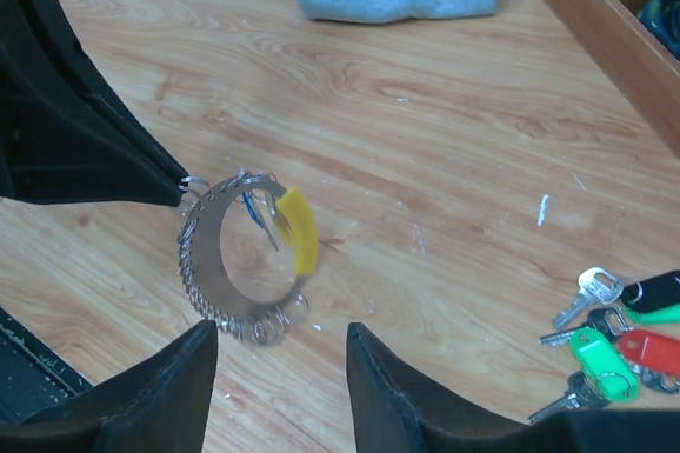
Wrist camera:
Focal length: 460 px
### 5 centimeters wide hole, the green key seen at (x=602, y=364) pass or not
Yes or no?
Yes.

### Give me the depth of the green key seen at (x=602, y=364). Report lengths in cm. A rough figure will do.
28 centimeters.

